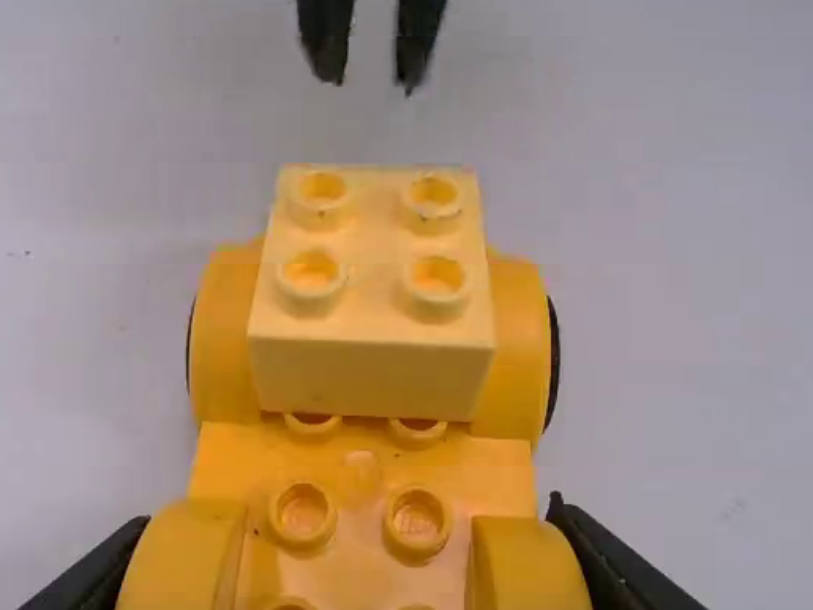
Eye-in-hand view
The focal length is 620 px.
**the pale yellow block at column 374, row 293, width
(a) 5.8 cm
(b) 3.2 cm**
b

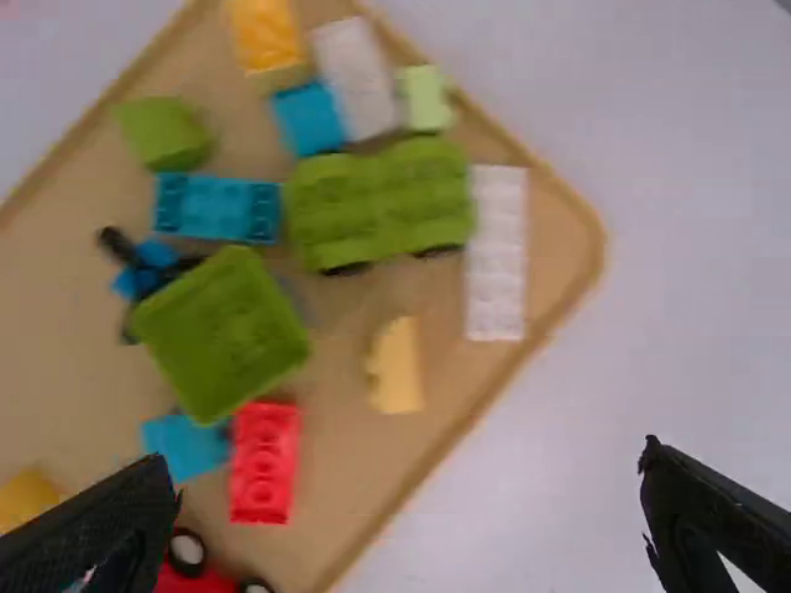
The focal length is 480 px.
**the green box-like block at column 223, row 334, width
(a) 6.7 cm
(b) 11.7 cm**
a

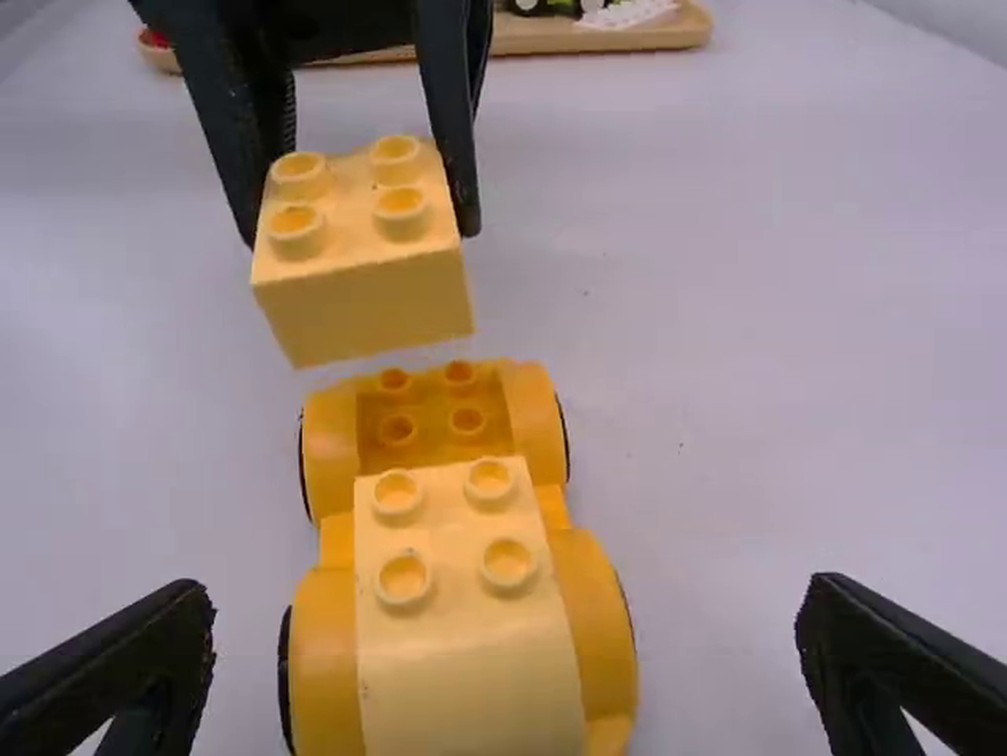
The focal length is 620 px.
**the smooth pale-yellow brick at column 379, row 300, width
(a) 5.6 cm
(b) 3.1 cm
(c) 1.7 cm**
b

